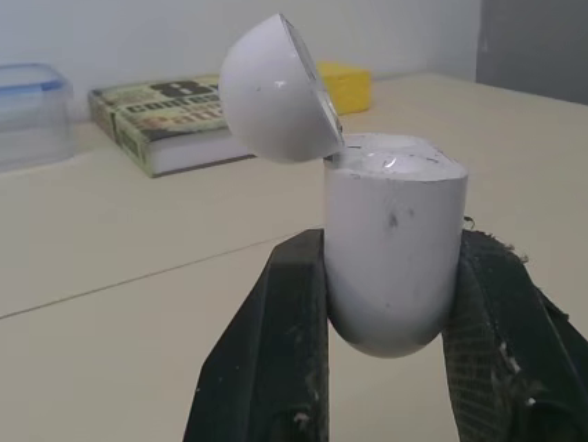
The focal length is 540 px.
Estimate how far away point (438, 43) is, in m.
0.90
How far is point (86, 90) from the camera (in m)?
0.64
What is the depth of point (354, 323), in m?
0.08
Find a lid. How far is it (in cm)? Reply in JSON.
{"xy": [278, 111], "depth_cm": 7.0}
